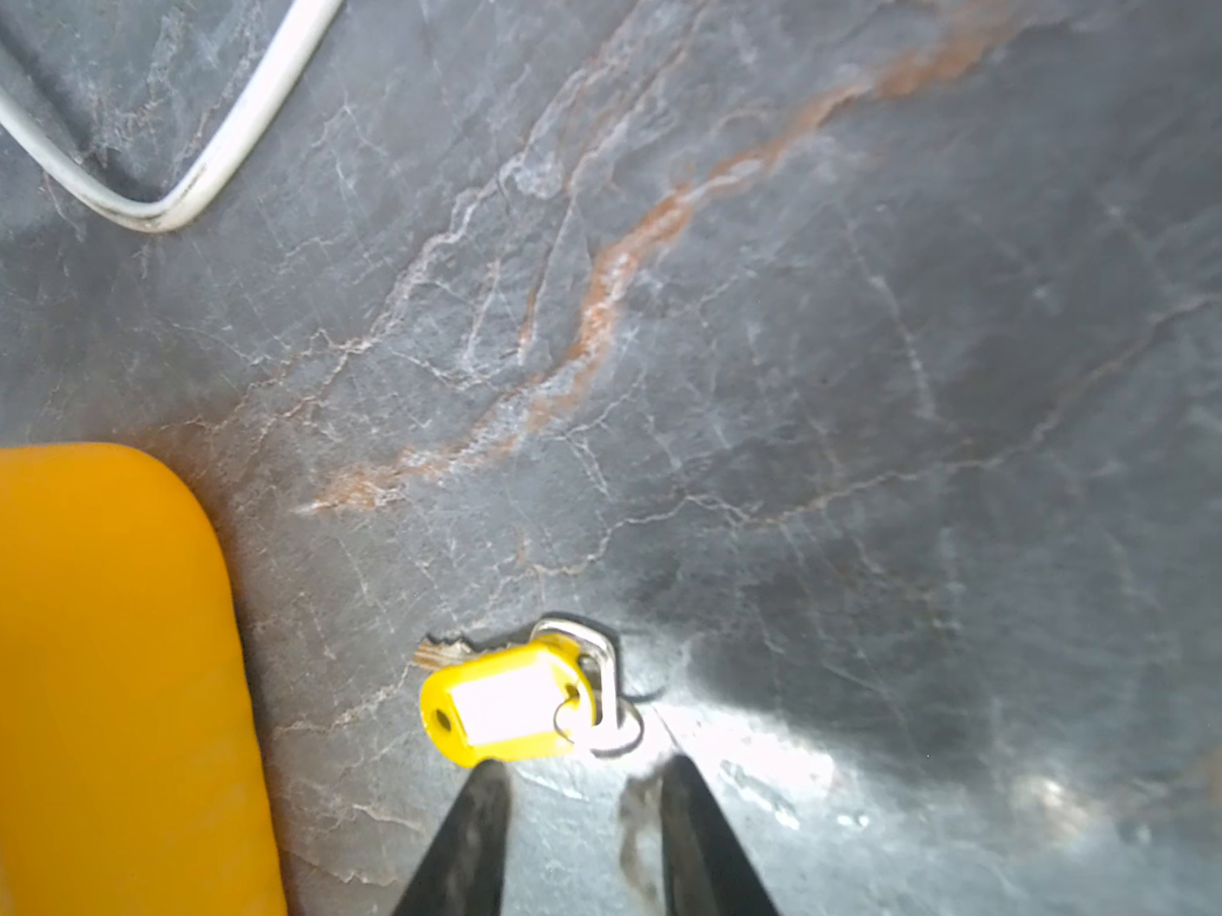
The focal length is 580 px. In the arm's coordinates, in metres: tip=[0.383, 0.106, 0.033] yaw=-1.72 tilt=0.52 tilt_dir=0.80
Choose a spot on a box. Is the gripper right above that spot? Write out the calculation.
Box: pixel (38, 642)
Spot straight below the gripper: (640, 692)
Offset right in the image ≈ -0.112 m
Offset up in the image ≈ 0.007 m
Image right, in the arm's axes = (cos(yaw), sin(yaw)) = (cos(-1.72), sin(-1.72)) = (-0.149, -0.989)
Image up, in the arm's axes = (-sin(yaw), cos(yaw)) = (0.989, -0.149)
Move = offset right × image right + offset up × image up = -0.112 × (-0.149, -0.989) + 0.007 × (0.989, -0.149) = (0.024, 0.110) m
New position = tip + move = (0.383, 0.106) + (0.024, 0.110) = (0.407, 0.216) m
Distance to move = √(0.024² + 0.110²) = 0.113 m
Lined up (within 0.02 m)? 0.113 ≥ 0.02, so no
